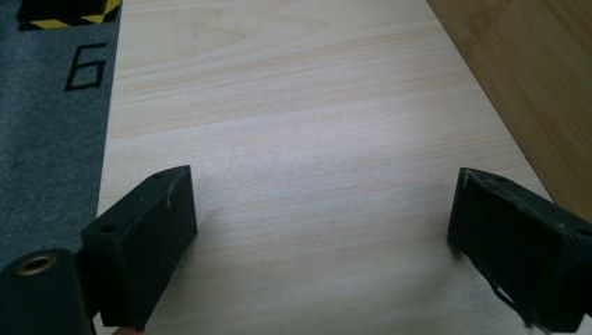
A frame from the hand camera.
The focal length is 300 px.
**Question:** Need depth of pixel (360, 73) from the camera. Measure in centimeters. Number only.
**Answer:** 13.2

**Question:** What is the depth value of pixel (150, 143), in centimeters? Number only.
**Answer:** 11.7

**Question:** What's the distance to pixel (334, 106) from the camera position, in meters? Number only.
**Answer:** 0.124

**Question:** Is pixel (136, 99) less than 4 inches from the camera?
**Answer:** Nope

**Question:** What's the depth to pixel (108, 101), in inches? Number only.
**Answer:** 36.7

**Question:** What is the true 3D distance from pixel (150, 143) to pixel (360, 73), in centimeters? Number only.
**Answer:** 9.2

